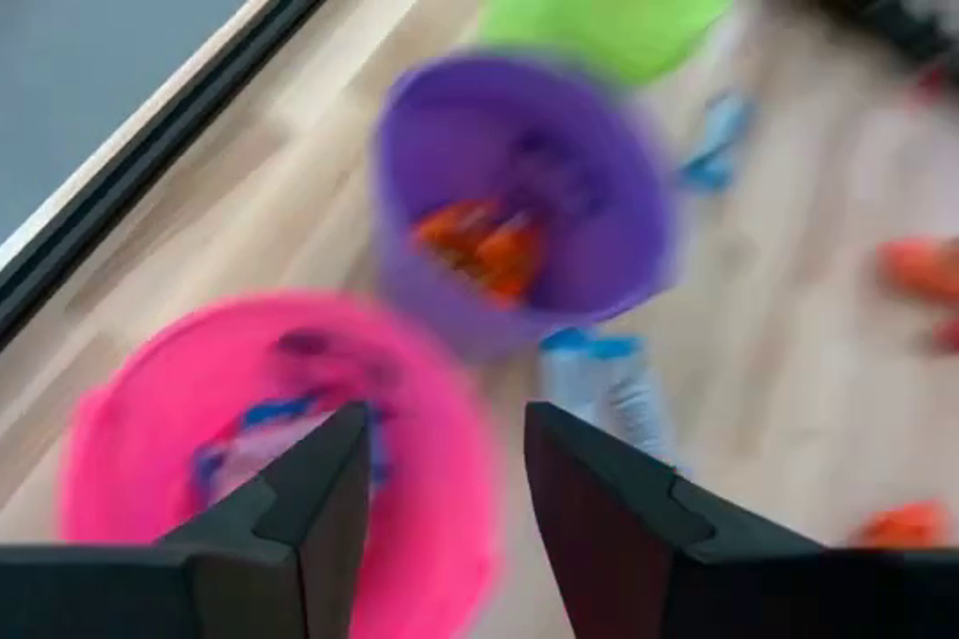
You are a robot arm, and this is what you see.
Would a person carrying the purple basket located at <485, 107> over to the lime green bucket located at <631, 38> have to move it toward the right or the left side of the photo? right
To get the pink basket located at <189, 382> to the horizontal middle of the wrist-camera image, which way does it need to be moved sideways? right
The lime green bucket located at <631, 38> won't move. To reach it, does the pink basket located at <189, 382> go up or down in the image? up
Starting from the purple basket located at <485, 107>, which way in the image do you go to reach the pink basket located at <189, 382>: up or down? down
